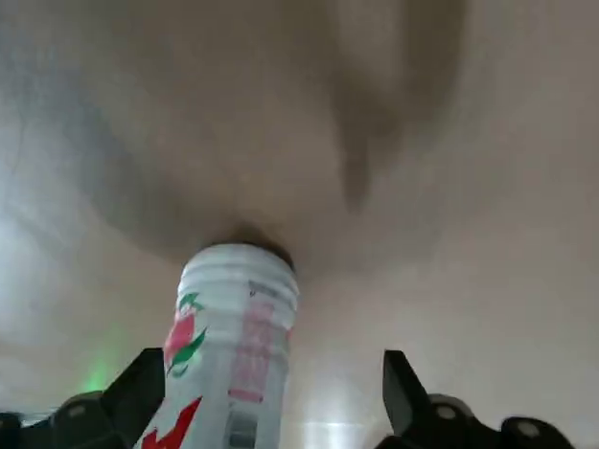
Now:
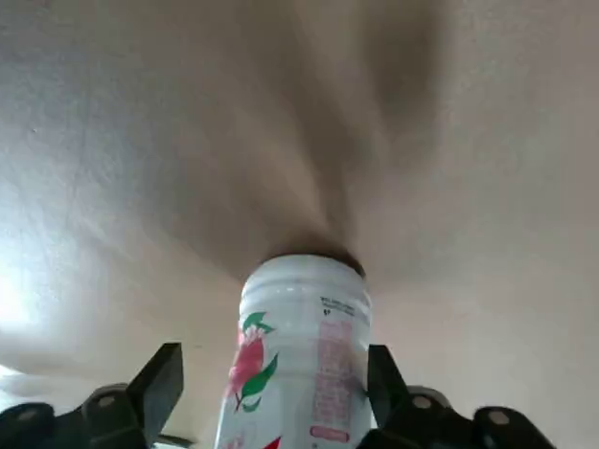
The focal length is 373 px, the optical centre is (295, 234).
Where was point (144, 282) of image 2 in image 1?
[84, 267]
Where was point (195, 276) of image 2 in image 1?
[136, 261]
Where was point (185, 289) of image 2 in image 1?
[126, 274]
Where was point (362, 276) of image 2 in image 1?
[291, 265]
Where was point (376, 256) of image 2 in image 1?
[302, 248]
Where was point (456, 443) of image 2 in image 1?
on the gripper
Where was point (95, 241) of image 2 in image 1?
[33, 226]
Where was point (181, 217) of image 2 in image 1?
[120, 206]
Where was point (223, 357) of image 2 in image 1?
[166, 340]
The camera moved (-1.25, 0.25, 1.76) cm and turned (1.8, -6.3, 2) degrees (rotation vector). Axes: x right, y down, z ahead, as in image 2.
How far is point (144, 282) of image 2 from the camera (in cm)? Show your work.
Same point in image 1: (84, 267)
Lens distortion: small
With the camera's turn undone = (84, 267) rotated by (-1.8, 6.3, -2) degrees = (136, 283)
Parallax in x = 136 - 144 = -8 px, too small to triangulate
Depth ≈ 21.4 cm
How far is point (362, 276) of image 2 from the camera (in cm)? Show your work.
Same point in image 1: (291, 265)
Lens distortion: small
With the camera's turn undone = (291, 265) rotated by (-1.8, 6.3, -2) degrees = (333, 276)
Parallax in x = 333 - 362 = -29 px
Pixels from centre = 333 - 295 = 38 px
Depth = (focal length * move right - pixels from centre * move ahead) / parallax = (373 * (-1.25) - 38 * 1.76) / (-29) = (-466.25 - 66.88) / (-29) = -533.13 / (-29) = 18.4 cm
